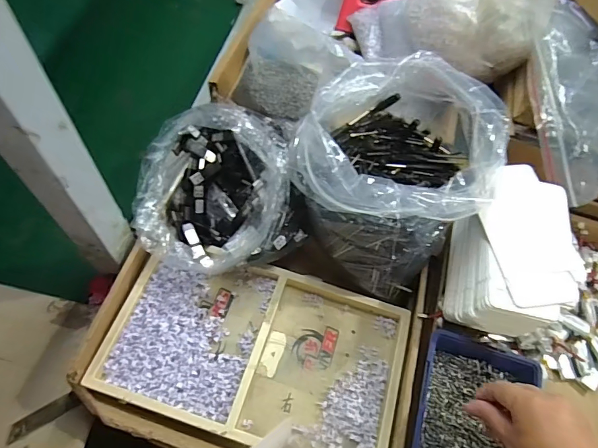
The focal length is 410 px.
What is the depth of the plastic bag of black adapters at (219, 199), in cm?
51.3
